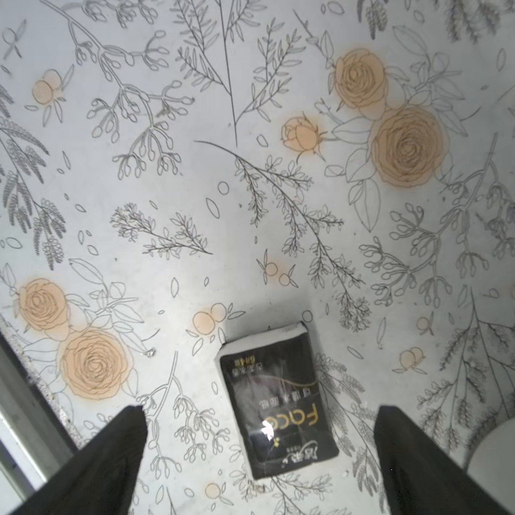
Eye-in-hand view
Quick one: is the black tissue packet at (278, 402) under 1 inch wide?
no
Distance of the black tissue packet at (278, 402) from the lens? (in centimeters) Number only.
13.8
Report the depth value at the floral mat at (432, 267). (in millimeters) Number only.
156
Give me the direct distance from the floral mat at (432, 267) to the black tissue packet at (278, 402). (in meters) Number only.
0.105
